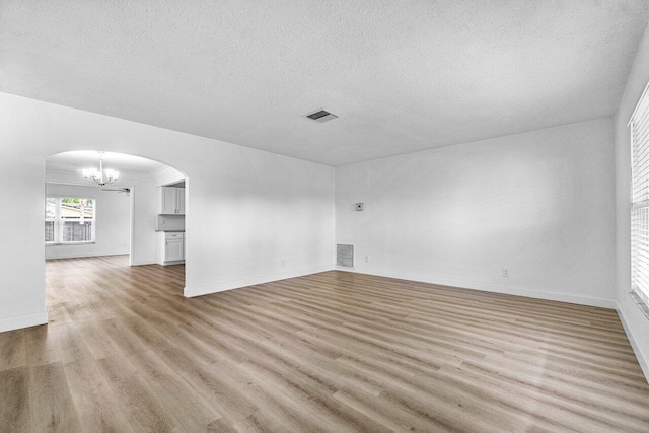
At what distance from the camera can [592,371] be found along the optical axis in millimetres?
2287

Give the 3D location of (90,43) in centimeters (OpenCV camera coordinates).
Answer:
(-185, -137, 228)

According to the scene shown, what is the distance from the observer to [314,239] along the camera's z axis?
6.97 m

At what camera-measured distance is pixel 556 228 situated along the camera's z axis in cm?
435

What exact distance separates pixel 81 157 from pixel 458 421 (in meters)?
8.47

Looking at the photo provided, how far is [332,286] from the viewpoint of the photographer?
17.8 feet

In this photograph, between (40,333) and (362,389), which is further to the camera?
(40,333)

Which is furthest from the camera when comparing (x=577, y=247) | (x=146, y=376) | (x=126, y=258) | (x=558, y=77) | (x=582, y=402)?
(x=126, y=258)

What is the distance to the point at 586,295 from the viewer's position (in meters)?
4.13

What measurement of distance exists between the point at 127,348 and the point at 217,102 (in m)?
2.79

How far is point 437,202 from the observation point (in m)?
5.62

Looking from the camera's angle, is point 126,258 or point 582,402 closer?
point 582,402

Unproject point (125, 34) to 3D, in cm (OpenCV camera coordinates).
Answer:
(-151, -137, 218)

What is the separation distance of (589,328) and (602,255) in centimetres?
141

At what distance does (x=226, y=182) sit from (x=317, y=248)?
280cm

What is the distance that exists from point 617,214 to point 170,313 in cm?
604

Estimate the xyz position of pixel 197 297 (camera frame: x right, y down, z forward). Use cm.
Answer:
(-206, 131, 466)

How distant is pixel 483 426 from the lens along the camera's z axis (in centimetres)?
167

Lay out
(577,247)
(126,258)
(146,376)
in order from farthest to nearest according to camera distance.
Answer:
(126,258), (577,247), (146,376)

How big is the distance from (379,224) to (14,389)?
576 cm

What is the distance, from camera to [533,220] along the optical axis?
4535mm

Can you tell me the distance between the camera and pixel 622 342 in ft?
9.30

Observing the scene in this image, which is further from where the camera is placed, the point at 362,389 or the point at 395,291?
the point at 395,291
